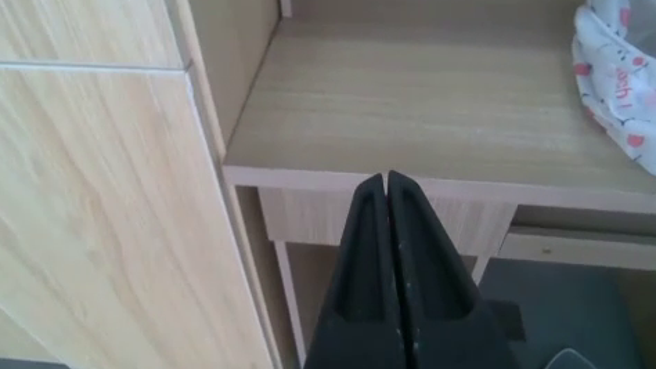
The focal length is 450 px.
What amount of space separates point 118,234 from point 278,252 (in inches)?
7.70

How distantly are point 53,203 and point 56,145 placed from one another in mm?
98

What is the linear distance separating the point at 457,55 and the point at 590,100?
0.565 feet

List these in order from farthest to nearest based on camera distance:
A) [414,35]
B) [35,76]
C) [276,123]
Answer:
[414,35] → [276,123] → [35,76]

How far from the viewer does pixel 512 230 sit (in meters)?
0.51

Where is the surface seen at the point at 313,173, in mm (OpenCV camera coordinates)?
(-11, -10, 451)

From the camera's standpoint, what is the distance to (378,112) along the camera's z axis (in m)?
0.51

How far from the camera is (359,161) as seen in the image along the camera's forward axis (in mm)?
459

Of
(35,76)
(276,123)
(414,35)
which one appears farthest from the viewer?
(414,35)

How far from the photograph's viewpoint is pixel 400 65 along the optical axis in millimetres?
571

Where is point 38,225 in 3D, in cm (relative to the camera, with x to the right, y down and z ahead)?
(-34.4, 5.0, 55.2)

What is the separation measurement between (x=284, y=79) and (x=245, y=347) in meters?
0.46

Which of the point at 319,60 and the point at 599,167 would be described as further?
the point at 319,60

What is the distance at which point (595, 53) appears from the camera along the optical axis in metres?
0.49

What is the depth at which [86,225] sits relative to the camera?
544mm

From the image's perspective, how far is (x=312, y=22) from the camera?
2.106ft

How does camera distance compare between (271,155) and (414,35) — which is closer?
(271,155)

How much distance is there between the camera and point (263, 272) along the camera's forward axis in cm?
63.0

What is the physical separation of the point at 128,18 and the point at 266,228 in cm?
31.2

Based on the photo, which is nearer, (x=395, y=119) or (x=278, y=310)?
(x=395, y=119)

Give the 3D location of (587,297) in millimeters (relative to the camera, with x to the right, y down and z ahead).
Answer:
(626, 272, 1045)

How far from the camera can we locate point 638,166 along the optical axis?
0.45 m

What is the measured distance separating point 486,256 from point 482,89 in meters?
0.20
